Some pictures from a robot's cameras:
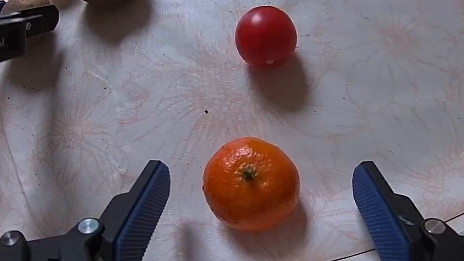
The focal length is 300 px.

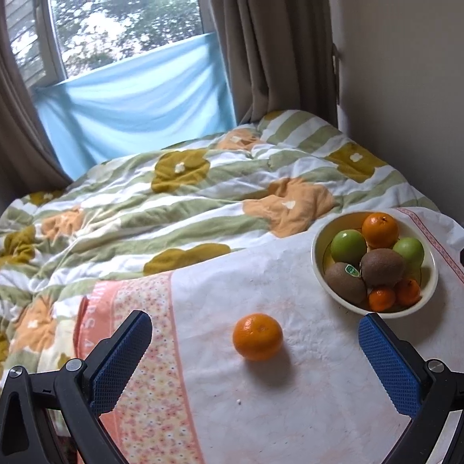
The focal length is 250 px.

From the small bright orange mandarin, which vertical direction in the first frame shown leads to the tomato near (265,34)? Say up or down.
Up
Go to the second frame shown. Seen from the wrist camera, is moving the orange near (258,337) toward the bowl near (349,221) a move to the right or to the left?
Right
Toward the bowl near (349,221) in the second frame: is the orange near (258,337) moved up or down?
Up
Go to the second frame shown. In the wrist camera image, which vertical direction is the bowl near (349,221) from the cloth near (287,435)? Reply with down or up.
Up
